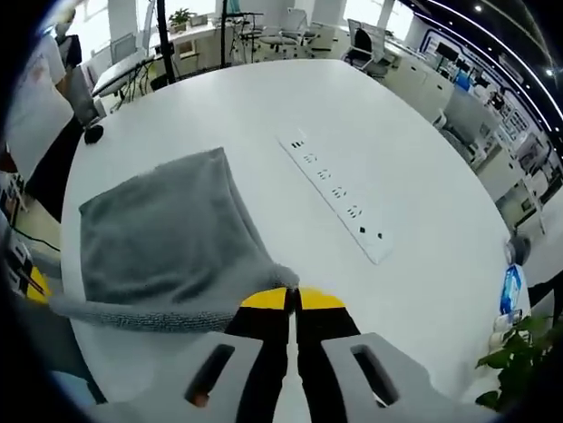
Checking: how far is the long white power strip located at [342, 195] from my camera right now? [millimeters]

313 millimeters.

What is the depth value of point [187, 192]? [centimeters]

28.1 centimeters.

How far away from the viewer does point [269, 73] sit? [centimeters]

52.4 centimeters.

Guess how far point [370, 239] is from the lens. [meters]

0.280 meters.

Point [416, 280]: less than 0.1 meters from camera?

No.

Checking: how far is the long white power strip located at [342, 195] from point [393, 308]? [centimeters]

20.6 centimeters.

